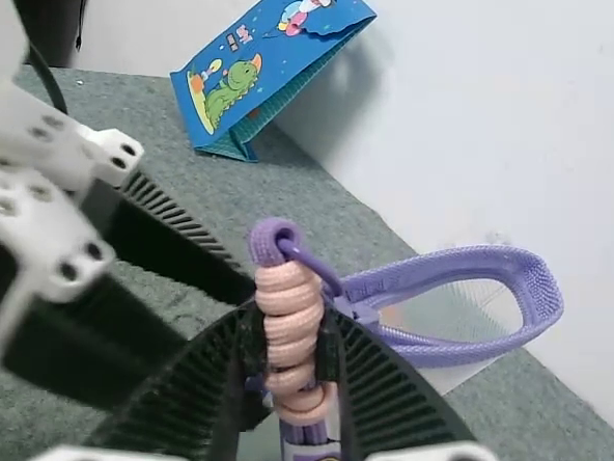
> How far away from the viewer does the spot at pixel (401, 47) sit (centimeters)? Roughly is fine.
58 cm
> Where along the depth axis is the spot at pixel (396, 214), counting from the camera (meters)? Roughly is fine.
0.62 m
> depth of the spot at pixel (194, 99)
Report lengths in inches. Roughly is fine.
25 in
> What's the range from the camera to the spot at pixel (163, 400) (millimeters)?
88 mm
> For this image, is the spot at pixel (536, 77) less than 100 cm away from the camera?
yep
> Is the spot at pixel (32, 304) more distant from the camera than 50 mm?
yep
